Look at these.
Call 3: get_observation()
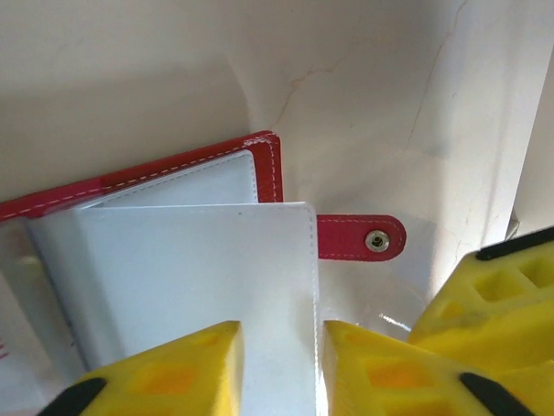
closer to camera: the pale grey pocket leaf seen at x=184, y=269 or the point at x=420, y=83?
the pale grey pocket leaf seen at x=184, y=269

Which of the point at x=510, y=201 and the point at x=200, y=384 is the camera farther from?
the point at x=510, y=201

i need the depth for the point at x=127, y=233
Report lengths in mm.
86 mm

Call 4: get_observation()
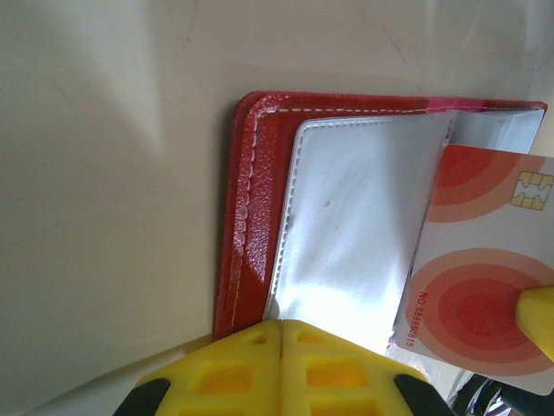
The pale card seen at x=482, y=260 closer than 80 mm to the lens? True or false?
false

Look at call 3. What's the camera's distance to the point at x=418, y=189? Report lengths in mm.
233 mm

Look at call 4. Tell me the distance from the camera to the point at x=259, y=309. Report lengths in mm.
84 mm

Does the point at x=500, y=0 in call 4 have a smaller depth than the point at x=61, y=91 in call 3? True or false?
false

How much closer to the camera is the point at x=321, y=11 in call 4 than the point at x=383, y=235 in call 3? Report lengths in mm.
74 mm

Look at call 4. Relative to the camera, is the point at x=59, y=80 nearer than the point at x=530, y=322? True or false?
true

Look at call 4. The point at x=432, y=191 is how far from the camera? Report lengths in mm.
121 mm

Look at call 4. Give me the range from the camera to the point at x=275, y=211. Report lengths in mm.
74 mm

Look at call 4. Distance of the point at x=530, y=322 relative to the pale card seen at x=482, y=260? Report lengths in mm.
23 mm

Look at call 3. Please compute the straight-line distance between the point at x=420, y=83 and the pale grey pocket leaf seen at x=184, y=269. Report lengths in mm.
167 mm

